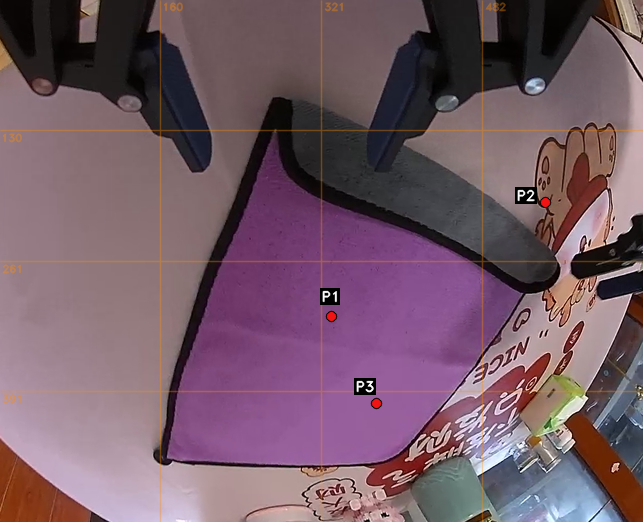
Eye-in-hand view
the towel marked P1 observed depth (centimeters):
23
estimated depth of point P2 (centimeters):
25
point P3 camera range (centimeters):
29
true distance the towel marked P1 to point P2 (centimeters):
23
